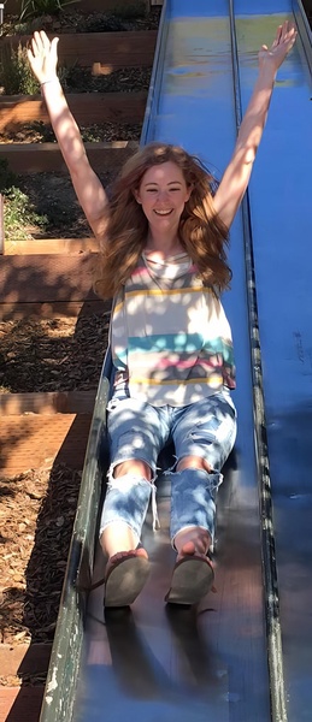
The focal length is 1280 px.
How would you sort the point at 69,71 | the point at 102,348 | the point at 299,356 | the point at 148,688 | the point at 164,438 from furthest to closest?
1. the point at 69,71
2. the point at 102,348
3. the point at 299,356
4. the point at 164,438
5. the point at 148,688

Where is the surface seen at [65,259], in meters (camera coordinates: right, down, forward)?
(-0.48, -0.54, 6.79)

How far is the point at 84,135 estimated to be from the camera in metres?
9.43

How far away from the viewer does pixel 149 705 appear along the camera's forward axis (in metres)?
3.35

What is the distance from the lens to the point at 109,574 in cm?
365

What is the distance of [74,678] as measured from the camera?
11.2ft

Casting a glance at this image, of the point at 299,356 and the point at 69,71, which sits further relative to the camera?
the point at 69,71

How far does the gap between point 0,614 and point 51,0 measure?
28.5 ft

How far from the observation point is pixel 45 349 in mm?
6457

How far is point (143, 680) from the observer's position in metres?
3.45

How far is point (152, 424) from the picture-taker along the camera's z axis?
168 inches

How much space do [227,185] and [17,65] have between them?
20.5 ft

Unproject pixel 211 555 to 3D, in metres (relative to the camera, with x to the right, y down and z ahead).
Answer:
(0.17, 0.60, 3.91)

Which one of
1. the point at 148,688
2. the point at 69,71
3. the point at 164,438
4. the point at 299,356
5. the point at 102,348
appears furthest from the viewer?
the point at 69,71

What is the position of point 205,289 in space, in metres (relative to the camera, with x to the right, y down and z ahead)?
(0.17, -0.25, 4.47)

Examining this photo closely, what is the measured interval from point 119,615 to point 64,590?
213 mm

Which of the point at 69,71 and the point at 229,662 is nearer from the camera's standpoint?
the point at 229,662

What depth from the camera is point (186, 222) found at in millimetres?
4488

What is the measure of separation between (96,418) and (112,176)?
14.0 ft

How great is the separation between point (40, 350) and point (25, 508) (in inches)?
59.8

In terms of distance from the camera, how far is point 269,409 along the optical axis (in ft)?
15.7

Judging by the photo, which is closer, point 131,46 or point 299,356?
point 299,356

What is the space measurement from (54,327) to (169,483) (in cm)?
260
